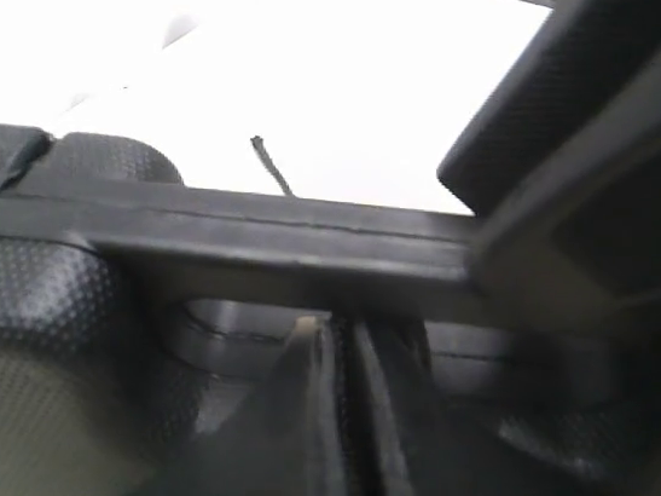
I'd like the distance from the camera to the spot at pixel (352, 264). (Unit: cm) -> approximately 10.1 cm
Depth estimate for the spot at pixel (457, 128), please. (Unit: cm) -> approximately 54.2 cm
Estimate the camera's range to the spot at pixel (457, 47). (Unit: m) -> approximately 0.655 m
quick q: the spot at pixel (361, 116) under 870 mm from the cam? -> yes
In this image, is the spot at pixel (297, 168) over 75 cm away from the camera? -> no
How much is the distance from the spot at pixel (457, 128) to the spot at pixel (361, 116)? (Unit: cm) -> approximately 8.8 cm
